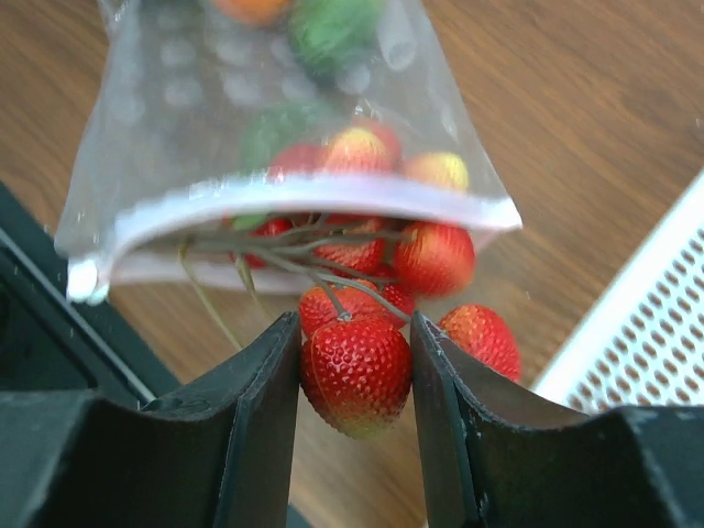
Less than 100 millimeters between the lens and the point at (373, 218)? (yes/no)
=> no
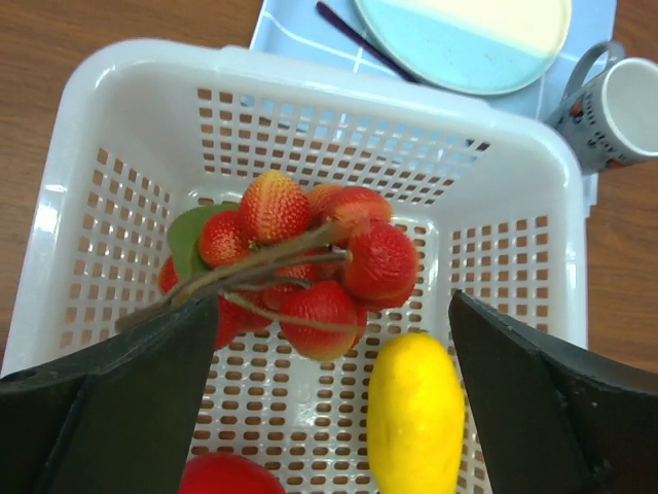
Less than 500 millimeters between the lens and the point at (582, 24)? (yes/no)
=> yes
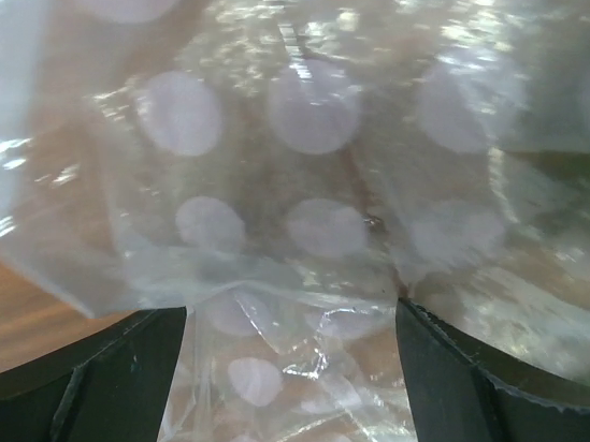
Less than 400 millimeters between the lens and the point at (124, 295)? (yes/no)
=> yes
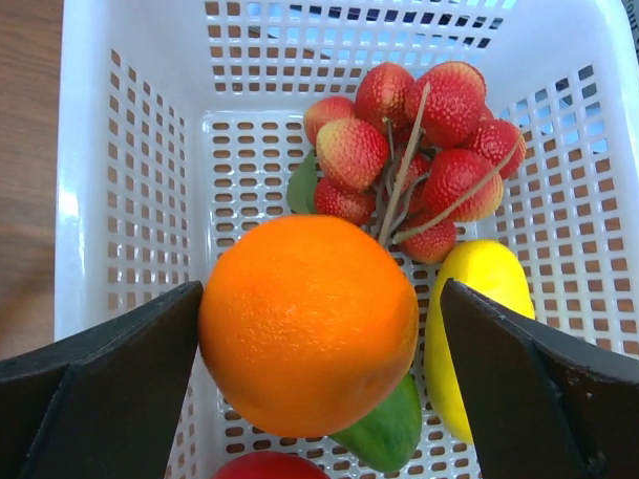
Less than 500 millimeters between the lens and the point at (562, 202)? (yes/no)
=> yes
